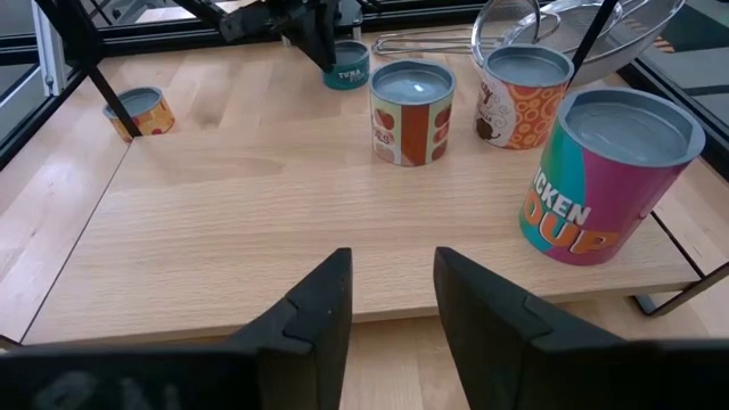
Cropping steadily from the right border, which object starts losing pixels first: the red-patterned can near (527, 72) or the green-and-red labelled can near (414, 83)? the red-patterned can
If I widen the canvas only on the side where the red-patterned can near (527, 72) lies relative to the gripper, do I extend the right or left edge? right
